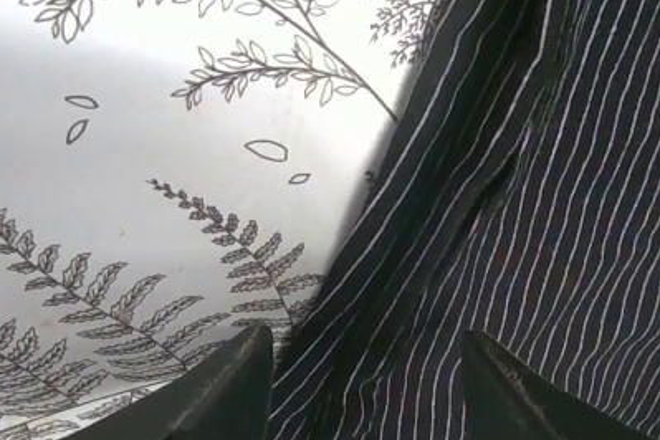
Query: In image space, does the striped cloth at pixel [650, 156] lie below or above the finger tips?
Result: above
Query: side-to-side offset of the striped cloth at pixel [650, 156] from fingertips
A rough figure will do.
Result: right 68 millimeters
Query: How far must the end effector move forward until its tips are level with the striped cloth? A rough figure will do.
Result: 37 millimeters
